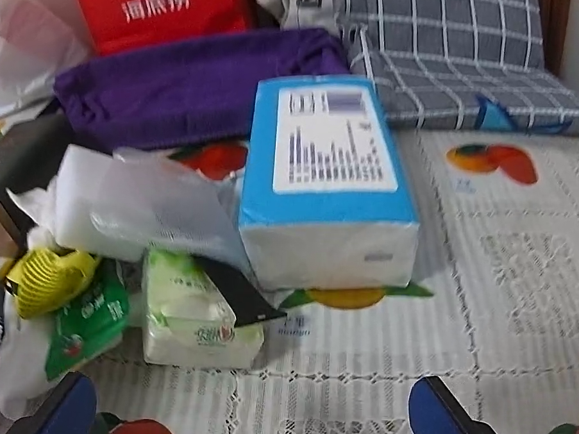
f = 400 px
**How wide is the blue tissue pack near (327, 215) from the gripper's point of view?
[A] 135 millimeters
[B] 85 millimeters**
B

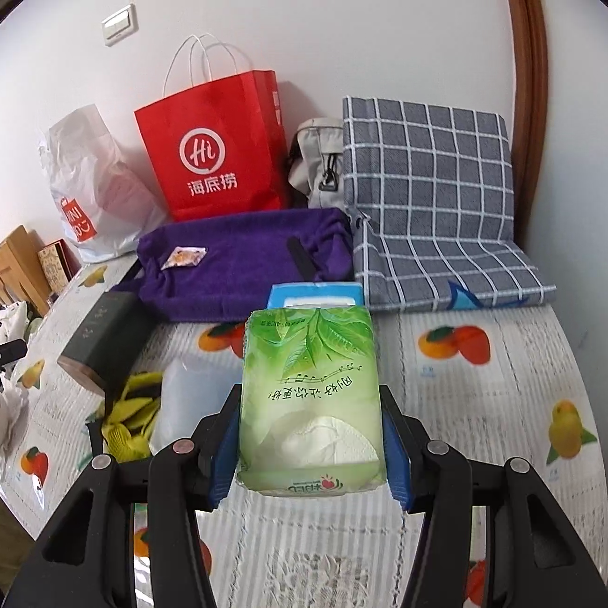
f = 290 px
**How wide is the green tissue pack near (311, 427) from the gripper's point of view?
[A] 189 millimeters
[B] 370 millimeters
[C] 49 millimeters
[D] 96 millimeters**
C

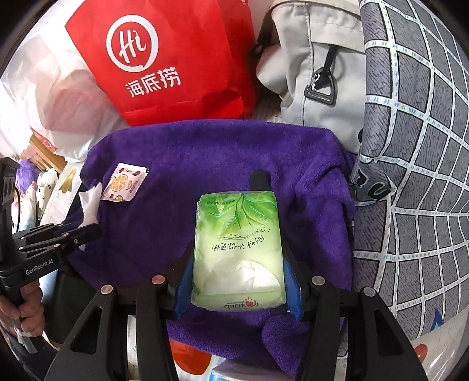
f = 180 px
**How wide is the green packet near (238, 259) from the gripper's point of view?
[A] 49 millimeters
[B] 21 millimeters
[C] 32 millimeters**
A

